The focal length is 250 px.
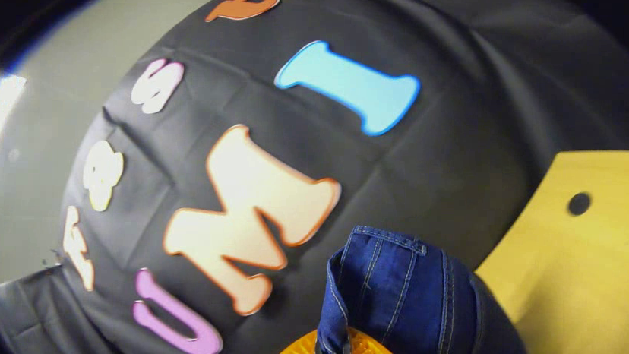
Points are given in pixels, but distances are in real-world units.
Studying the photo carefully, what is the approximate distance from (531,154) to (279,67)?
0.645m

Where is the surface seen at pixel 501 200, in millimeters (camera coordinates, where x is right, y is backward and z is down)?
(403, -414, 35)

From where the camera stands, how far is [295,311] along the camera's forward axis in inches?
17.74

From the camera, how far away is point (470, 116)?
445mm

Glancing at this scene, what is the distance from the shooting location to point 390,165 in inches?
17.88

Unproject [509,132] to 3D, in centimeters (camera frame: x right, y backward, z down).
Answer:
(44.6, -43.2, -14.8)

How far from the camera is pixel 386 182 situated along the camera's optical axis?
451 mm

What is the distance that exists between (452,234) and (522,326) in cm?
25.6

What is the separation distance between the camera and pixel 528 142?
0.423 m

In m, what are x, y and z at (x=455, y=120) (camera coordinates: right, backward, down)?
(0.292, -0.447, -0.151)

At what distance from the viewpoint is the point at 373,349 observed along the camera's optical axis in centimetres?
8.7

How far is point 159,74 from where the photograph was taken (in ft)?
2.054

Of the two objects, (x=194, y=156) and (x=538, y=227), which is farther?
(x=194, y=156)

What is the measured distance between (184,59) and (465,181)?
0.857 m

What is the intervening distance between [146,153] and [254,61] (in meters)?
0.407

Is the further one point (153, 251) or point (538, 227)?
point (153, 251)

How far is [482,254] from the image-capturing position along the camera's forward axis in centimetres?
40.8

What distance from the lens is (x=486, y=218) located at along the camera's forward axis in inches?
16.30

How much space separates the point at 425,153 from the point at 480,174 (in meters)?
0.135

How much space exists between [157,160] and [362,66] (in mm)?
573
